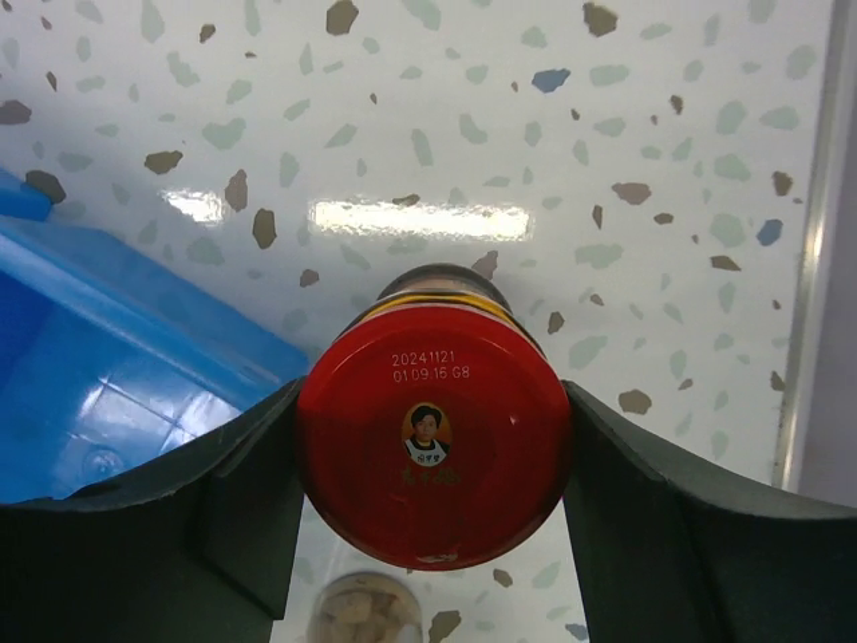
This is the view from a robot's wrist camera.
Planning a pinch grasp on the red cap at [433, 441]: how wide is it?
~63mm

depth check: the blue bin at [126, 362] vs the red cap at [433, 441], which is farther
The blue bin

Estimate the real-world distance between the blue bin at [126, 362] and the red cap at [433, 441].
~228mm

